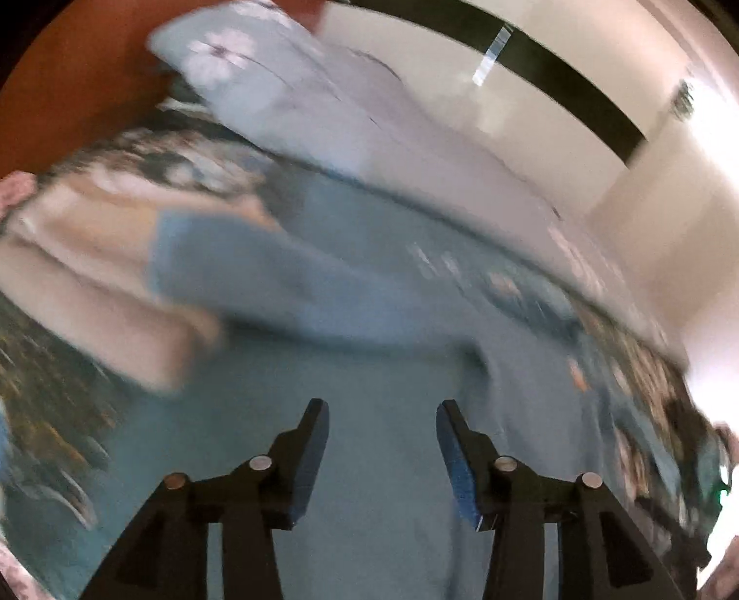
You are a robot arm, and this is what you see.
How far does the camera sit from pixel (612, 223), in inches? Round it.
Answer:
96
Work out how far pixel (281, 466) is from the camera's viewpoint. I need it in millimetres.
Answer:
72
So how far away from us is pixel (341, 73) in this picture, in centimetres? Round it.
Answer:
70
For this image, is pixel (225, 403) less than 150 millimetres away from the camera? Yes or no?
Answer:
no
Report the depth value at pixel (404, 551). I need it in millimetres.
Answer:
156
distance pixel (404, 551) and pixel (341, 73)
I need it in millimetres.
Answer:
1013
